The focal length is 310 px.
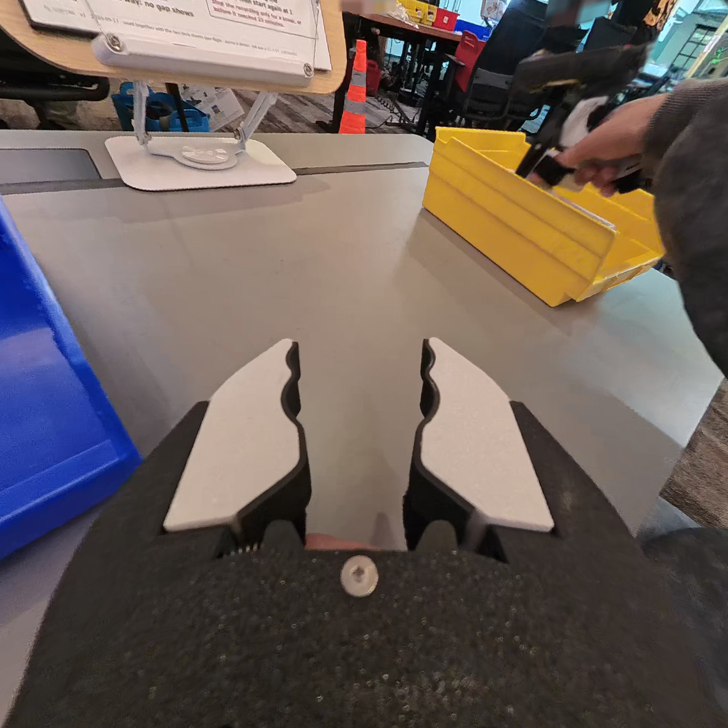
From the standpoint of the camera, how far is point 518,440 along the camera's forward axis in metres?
0.078

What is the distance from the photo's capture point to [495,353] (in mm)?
309

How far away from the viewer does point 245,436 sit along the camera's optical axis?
0.079 m

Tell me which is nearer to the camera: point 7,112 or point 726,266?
point 726,266

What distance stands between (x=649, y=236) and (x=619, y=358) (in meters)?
0.218

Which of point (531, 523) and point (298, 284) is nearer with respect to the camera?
point (531, 523)

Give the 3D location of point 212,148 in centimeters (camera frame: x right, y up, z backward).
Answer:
(-22.8, 32.4, -46.0)

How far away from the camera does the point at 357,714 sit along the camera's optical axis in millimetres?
37

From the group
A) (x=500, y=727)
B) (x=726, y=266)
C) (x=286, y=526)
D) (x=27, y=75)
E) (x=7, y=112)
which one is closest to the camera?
(x=500, y=727)

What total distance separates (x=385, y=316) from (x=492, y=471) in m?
0.253

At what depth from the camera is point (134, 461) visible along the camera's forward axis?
147mm

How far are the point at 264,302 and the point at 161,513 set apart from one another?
0.827ft

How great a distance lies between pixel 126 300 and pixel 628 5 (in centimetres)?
382.5

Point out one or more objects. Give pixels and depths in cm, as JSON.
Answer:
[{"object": "orange cone", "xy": [354, 91], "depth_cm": 165.0}, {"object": "white document stand", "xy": [198, 161], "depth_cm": 42.5}, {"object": "blue bin", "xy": [47, 394], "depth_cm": 19.8}, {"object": "grey table", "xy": [315, 255], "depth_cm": 35.6}, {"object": "yellow bin", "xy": [512, 236], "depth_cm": 38.5}]

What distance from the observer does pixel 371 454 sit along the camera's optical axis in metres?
0.216

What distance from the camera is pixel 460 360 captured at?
10.9cm

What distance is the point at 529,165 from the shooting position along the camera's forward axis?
37.8 centimetres

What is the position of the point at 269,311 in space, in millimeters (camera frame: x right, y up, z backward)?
(-88, 49, -285)
